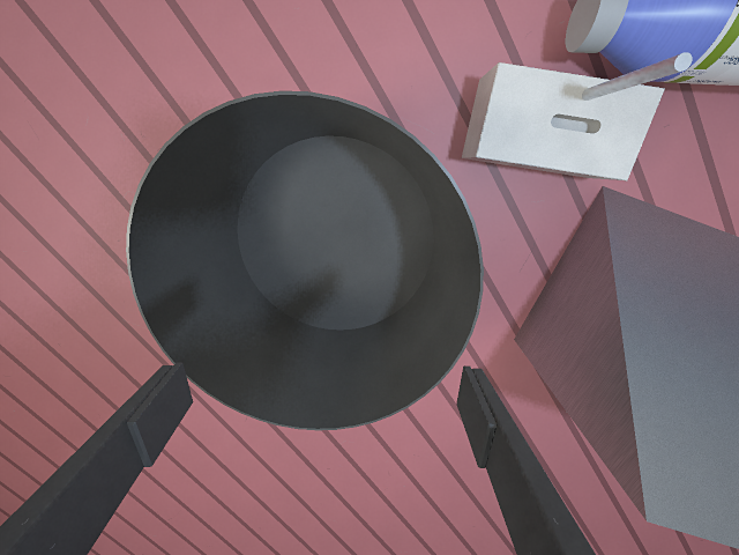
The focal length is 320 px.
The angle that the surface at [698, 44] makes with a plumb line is 52 deg.
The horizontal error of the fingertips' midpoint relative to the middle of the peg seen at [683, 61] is 6 in.
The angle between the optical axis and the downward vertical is 20 deg.
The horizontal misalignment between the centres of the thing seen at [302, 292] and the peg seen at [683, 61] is 7 in.
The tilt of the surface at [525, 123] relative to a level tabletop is 0 deg.
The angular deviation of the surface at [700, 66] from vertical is 29 deg.
